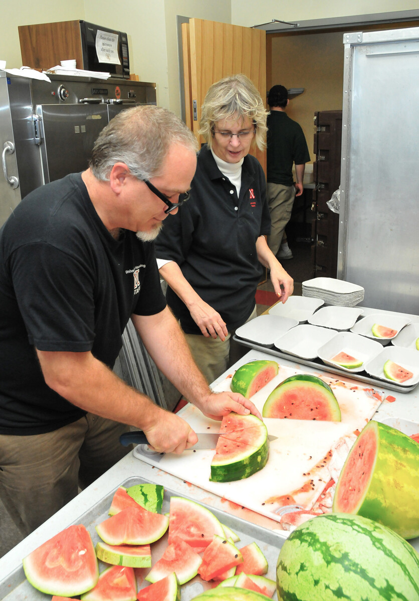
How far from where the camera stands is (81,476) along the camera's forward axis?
1.93m

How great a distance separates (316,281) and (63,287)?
1655 millimetres

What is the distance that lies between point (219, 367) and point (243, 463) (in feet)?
3.61

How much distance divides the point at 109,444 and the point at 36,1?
13.9 ft

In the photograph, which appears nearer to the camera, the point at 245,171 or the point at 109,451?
the point at 109,451

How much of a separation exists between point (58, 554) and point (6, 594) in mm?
125

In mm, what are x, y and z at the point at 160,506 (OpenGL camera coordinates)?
(-122, -508, -1243)

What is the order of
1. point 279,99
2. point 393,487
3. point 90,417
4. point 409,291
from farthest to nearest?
1. point 279,99
2. point 409,291
3. point 90,417
4. point 393,487

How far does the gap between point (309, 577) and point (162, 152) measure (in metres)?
0.94

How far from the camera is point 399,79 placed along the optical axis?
233 cm

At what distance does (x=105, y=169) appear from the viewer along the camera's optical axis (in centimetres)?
125

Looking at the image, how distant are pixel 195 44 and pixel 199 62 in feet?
0.50

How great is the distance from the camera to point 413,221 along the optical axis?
251 cm

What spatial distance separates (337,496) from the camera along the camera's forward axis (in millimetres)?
1166

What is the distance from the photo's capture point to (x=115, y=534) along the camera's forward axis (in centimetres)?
112

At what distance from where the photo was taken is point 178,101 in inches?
197

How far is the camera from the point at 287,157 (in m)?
6.16

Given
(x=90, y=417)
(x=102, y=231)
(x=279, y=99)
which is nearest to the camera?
(x=102, y=231)

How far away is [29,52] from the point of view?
13.5 ft

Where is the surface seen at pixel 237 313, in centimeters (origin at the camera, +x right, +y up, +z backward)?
(13, -6, -234)

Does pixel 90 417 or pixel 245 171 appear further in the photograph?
pixel 245 171

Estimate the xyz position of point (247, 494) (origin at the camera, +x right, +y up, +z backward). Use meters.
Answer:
(0.10, -0.49, -1.27)
